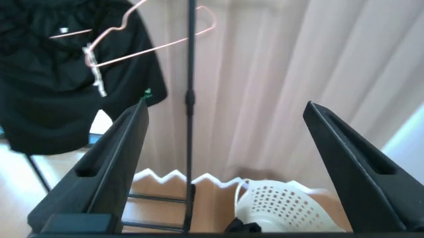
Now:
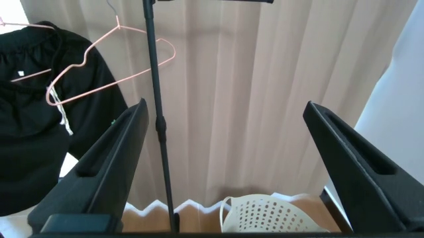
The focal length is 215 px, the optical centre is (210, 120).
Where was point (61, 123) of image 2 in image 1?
[95, 84]
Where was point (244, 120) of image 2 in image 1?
[275, 105]
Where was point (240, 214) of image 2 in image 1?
[255, 197]
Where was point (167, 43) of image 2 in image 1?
[208, 12]
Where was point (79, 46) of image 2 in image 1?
[121, 9]
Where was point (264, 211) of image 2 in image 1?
[280, 198]
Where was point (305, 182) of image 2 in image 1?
[327, 177]
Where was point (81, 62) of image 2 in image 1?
[120, 25]
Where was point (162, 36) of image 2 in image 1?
[203, 4]
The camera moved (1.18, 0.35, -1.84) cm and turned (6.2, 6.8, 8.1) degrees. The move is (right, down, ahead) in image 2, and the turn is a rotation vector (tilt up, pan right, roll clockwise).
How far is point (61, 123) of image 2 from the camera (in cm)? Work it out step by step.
Same point in image 1: (95, 84)
Lens distortion: small
Without the rotation = (95, 84) rotated by (-6.2, -6.8, -8.1) degrees = (58, 125)
Disparity in x = 58 - 61 = -3 px, too small to triangulate
Depth ≈ 64.2 cm
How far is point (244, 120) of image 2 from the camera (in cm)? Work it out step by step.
Same point in image 1: (275, 105)
Lens distortion: small
Without the rotation = (275, 105) rotated by (-6.2, -6.8, -8.1) degrees = (247, 121)
Disparity in x = 247 - 244 = 3 px, too small to triangulate
Depth ≈ 100.4 cm
